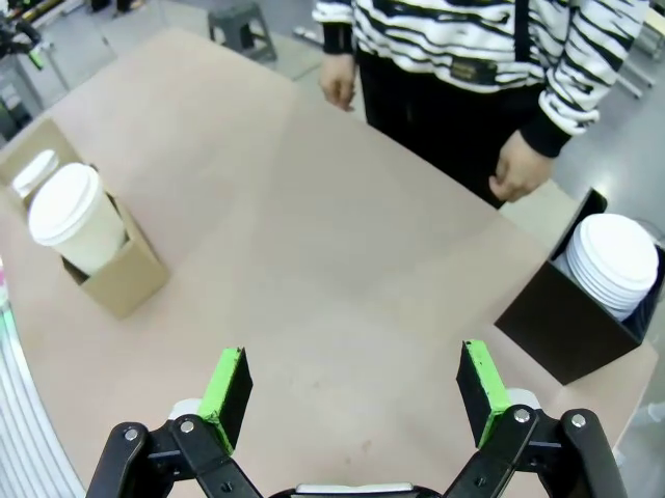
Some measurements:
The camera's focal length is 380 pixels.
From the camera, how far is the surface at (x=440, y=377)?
Its depth is about 35.8 centimetres.

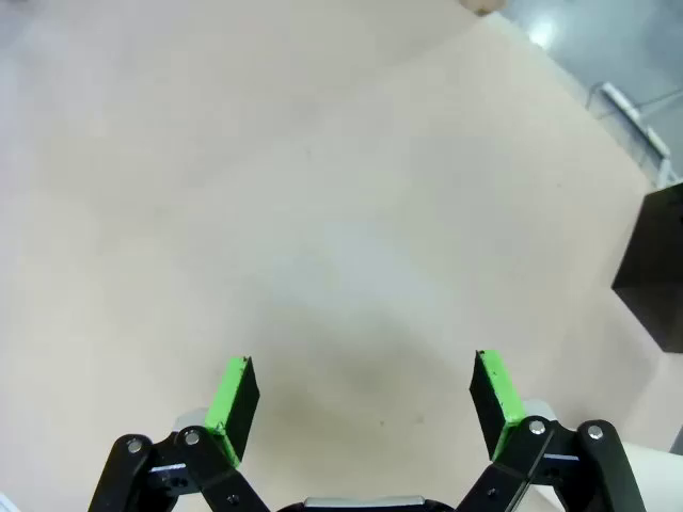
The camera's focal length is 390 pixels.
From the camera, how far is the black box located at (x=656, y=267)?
Its depth is about 23.4 centimetres.

